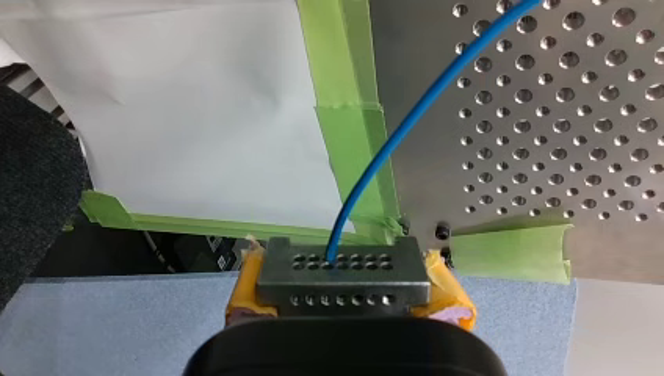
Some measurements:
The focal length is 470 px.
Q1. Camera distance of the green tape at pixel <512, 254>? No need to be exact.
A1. Roughly 33 cm from the viewpoint.

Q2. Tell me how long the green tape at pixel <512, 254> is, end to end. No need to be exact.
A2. Maybe 7 cm.

